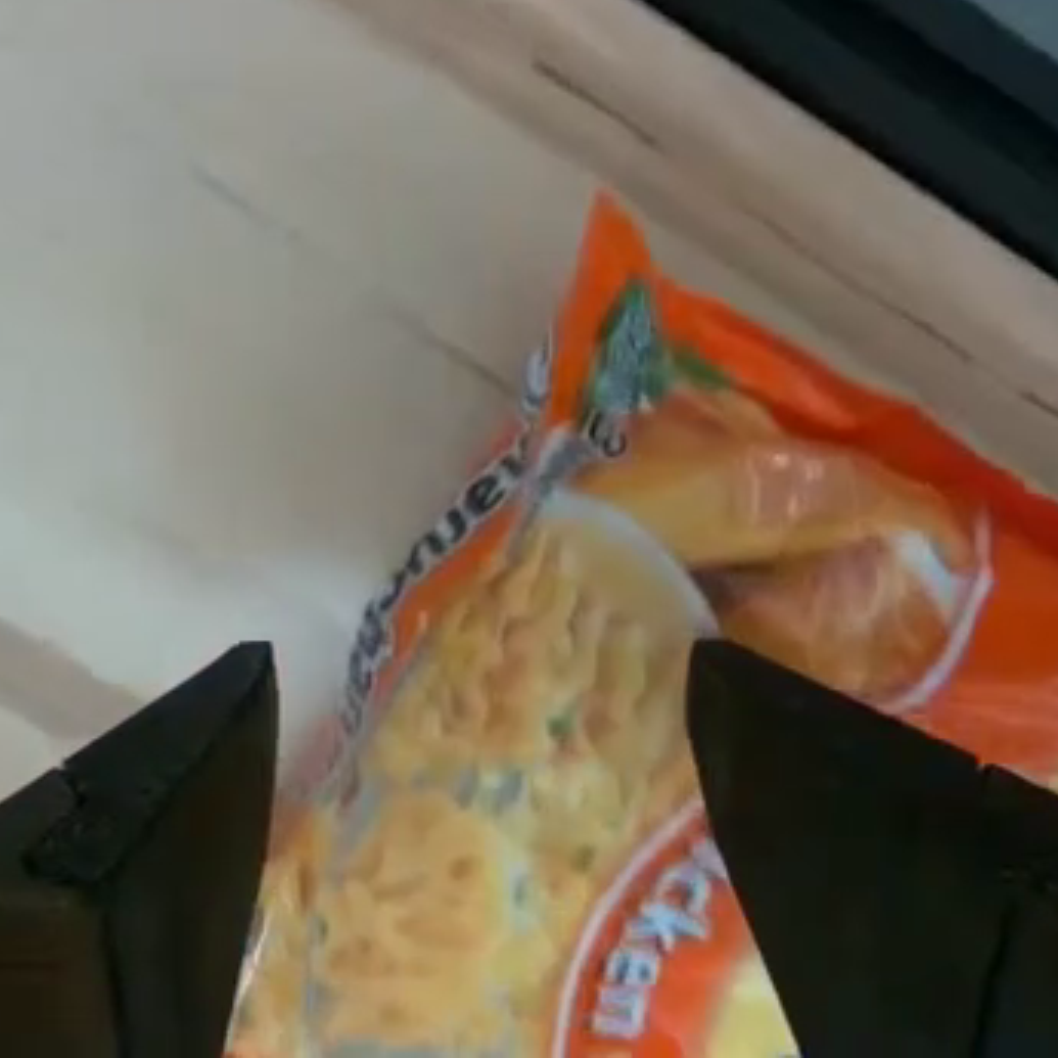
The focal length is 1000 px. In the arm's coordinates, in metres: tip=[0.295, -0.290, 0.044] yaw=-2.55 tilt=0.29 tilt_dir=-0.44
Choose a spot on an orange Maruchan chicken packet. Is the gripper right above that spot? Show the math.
Orange Maruchan chicken packet: pixel (556, 706)
Where the gripper would land: (495, 654)
Error right in the picture ≈ 0.008 m
Error up in the picture ≈ -0.006 m
Picture right, in the arm's axes = (cos(yaw), sin(yaw)) = (cos(-2.55), sin(-2.55)) = (-0.830, -0.558)
Picture up, in the arm's axes = (-sin(yaw), cos(yaw)) = (0.558, -0.830)
Move = error right × picture right + error up × picture up = 0.008 × (-0.830, -0.558) + (-0.006) × (0.558, -0.830) = (-0.010, 0.001) m
Goal = tip + move = (0.295, -0.290) + (-0.010, 0.001) = (0.285, -0.289) m
Distance to move = √((-0.010)² + 0.001²) = 0.010 m
Lined up (within 0.02 m)? 0.010 < 0.02, so yes
